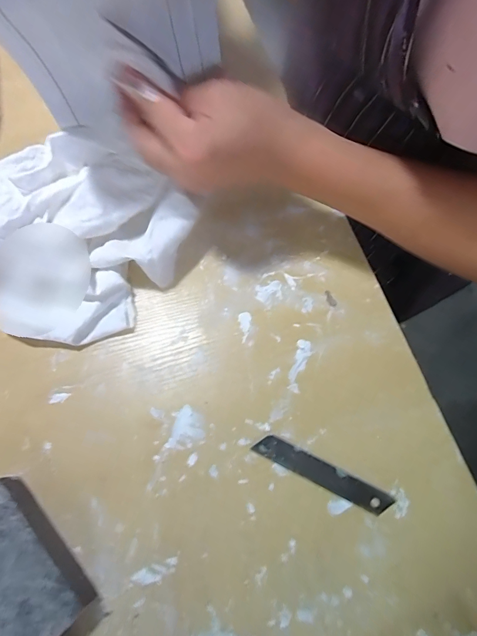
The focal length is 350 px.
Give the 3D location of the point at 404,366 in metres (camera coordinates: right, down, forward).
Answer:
(0.130, 0.038, 0.273)

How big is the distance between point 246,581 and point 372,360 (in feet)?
0.585

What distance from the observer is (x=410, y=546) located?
230mm

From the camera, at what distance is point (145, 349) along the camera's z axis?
286 millimetres

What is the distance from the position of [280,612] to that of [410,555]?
92 millimetres

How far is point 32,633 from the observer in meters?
0.201

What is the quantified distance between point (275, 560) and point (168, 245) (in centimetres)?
23.8

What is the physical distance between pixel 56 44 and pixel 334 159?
18.6 centimetres

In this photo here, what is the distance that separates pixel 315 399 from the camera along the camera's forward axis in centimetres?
26.8

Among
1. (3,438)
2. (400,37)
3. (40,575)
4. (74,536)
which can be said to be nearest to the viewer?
(400,37)

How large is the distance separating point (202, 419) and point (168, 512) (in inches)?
2.57

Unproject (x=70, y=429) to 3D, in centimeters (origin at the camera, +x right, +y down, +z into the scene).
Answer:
(-12.7, 8.5, 26.4)

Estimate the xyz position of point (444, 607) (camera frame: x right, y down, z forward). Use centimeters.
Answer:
(12.8, 18.1, 21.8)

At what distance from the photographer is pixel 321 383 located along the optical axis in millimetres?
272

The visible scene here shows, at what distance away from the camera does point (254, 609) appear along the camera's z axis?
0.221 meters

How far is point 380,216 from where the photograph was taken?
243 millimetres

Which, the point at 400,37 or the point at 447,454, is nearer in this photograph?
the point at 400,37

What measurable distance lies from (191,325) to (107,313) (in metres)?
0.071

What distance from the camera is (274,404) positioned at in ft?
0.875

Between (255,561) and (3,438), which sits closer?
(255,561)

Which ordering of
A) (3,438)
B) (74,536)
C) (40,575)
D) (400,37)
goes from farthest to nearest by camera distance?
(3,438) → (74,536) → (40,575) → (400,37)

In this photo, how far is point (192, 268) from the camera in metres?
0.311
